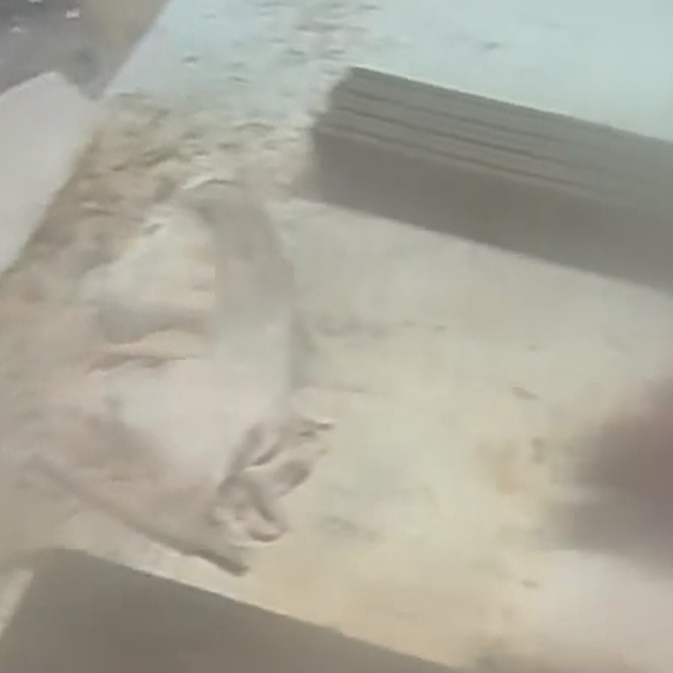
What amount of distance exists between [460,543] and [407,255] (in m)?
0.207

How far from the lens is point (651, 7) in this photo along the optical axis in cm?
78.3

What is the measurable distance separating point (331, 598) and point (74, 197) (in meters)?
0.354

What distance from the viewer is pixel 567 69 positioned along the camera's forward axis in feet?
2.487

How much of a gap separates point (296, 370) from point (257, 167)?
18.0 centimetres

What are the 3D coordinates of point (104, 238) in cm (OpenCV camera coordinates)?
(-15.0, -6.1, 69.9)

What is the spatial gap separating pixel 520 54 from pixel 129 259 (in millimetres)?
342

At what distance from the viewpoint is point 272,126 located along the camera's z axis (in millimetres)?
751

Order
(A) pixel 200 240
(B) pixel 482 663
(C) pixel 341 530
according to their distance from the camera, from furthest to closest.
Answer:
(A) pixel 200 240
(C) pixel 341 530
(B) pixel 482 663

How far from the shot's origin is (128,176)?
744 millimetres

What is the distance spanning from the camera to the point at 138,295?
614mm

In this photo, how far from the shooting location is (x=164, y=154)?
0.752 meters

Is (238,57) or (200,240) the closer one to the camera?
(200,240)

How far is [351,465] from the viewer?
1.871 feet

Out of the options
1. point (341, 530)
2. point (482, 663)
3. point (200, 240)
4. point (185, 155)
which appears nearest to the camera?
point (482, 663)

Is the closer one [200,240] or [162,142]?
[200,240]

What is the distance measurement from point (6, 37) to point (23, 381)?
306 millimetres

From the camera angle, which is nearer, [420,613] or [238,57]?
[420,613]

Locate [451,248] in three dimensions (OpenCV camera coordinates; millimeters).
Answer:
(78, -56, 659)

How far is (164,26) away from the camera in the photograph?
32.91 inches

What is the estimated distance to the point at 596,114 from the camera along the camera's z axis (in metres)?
0.720

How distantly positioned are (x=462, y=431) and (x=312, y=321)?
0.393 feet

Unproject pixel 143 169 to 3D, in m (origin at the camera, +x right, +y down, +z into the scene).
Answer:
(-0.131, -0.114, 0.746)
